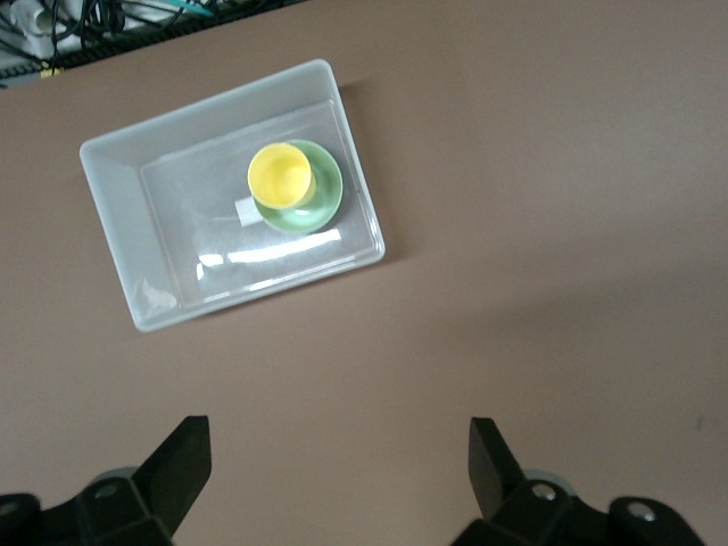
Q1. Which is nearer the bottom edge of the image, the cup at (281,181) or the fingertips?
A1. The fingertips

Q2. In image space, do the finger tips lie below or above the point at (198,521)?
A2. Above

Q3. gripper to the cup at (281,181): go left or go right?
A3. Left

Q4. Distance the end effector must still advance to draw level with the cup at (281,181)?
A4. 0.359m

